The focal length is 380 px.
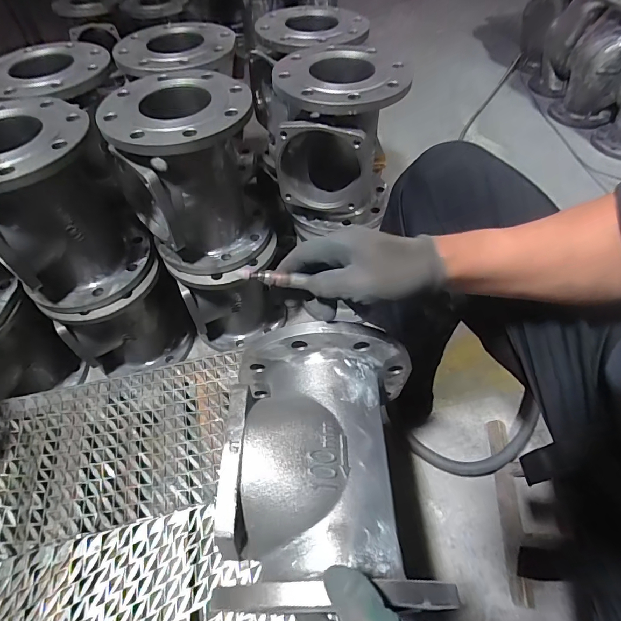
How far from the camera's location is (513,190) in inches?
18.49

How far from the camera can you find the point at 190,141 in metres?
0.49

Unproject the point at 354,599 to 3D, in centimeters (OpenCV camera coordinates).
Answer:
(2.8, 18.4, 24.3)

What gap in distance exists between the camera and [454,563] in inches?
24.82

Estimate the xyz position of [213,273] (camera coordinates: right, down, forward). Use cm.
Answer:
(-17.2, -6.6, 68.1)

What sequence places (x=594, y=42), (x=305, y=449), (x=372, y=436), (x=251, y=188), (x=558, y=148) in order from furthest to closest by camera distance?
(x=558, y=148) > (x=594, y=42) > (x=251, y=188) > (x=372, y=436) > (x=305, y=449)

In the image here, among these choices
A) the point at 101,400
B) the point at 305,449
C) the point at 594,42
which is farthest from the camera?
the point at 594,42

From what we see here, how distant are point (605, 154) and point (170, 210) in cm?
146.7

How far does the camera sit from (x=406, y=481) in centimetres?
69.8

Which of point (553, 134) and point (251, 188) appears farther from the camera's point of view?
point (553, 134)

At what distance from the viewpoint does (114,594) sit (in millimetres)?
450

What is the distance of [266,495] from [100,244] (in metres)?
0.52

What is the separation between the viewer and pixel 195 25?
2.402 feet

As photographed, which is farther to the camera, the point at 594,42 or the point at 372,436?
the point at 594,42

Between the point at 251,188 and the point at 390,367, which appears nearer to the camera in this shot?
the point at 390,367

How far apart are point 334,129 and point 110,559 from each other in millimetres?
655

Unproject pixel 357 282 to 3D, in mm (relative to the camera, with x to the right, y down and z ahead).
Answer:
(42, -25, 345)

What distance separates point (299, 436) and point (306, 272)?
0.16m

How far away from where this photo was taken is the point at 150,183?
1.729 feet

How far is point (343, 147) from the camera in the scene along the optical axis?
725 millimetres

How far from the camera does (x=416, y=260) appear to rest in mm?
342

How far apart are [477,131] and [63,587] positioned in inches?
65.97

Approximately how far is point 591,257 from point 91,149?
756 millimetres
